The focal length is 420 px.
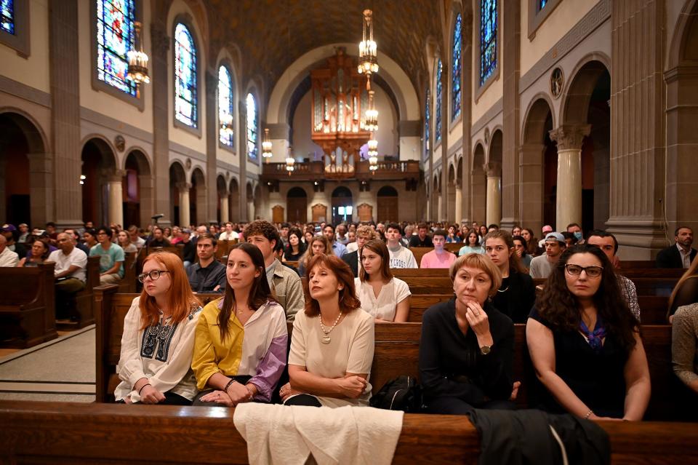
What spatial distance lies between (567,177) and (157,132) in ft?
48.3

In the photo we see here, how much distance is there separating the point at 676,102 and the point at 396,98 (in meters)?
27.9

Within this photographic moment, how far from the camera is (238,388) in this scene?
96.1 inches

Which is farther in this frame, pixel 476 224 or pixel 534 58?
pixel 476 224

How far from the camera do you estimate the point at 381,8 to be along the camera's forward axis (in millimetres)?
25812

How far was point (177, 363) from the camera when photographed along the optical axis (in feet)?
8.55

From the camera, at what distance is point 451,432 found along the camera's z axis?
1368 mm

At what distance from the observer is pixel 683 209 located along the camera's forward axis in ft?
18.3

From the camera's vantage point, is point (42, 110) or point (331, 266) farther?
point (42, 110)

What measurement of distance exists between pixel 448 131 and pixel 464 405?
1938 cm

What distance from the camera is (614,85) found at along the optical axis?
6.56m

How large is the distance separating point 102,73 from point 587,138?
16.5 m

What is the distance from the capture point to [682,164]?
5.57 metres

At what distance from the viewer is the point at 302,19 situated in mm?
27531

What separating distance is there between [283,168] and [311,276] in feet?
95.0

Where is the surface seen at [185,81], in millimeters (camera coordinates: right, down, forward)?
(-7571, -6984, 19359)

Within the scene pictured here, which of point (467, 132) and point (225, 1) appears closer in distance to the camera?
point (467, 132)

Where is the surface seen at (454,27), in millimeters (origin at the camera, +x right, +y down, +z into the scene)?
(4812, -9392, 19203)

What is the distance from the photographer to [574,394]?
2.16 meters

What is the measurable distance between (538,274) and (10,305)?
7.01 meters

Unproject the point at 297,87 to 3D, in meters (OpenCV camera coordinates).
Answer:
(-4.06, -11.29, 32.72)

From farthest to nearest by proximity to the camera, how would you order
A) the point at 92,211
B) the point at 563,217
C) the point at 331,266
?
the point at 92,211 → the point at 563,217 → the point at 331,266

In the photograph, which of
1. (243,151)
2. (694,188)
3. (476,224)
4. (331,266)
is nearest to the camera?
(331,266)
